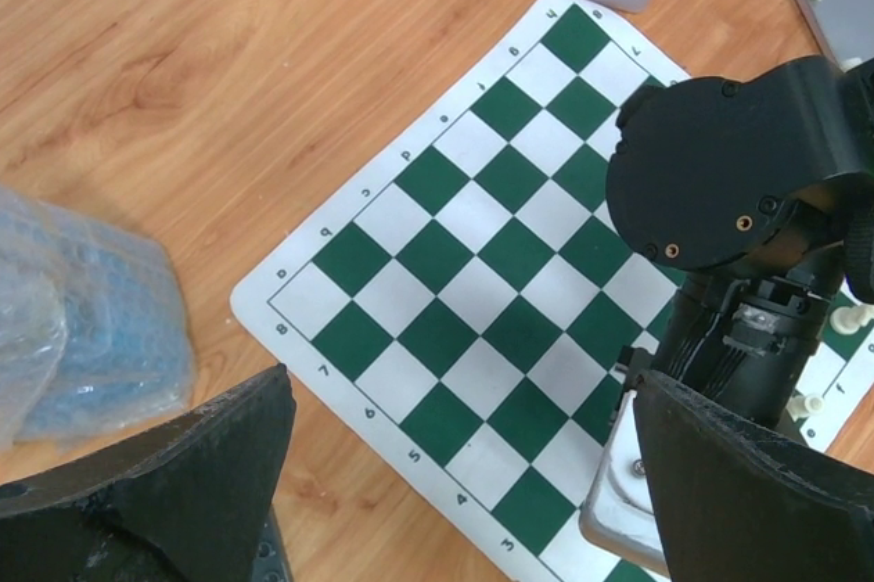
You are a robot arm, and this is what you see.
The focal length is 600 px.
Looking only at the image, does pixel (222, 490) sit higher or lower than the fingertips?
lower
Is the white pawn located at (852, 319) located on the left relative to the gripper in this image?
no
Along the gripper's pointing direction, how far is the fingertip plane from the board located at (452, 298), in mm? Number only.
163
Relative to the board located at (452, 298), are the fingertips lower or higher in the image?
lower
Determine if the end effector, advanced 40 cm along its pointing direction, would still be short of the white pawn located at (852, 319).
no
